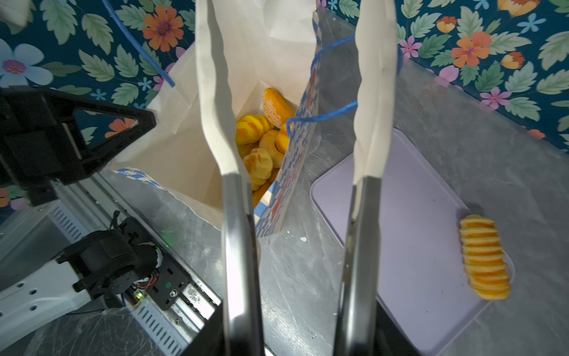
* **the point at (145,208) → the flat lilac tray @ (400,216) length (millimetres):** 576
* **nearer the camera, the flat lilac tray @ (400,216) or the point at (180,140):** point at (180,140)
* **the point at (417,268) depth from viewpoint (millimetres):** 414
